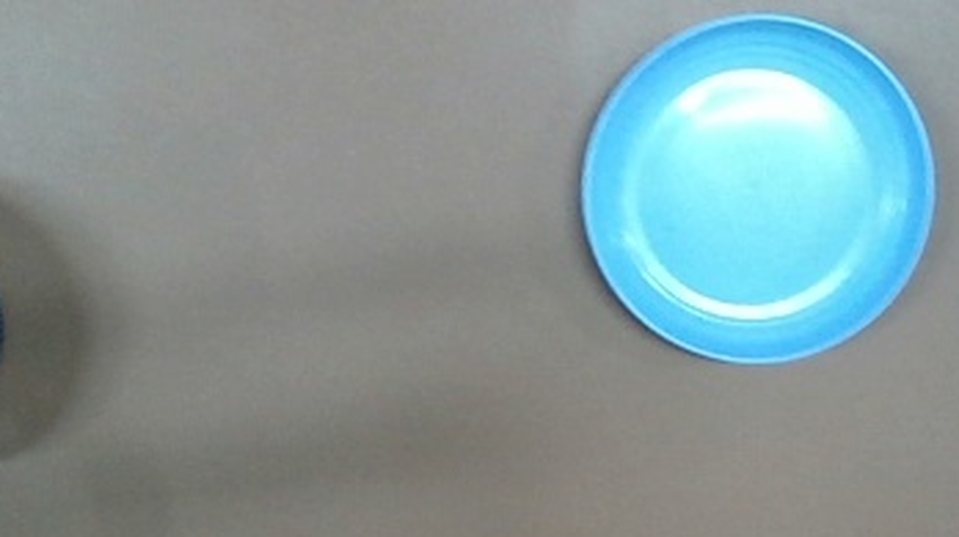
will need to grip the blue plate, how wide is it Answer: About 19.6 centimeters.
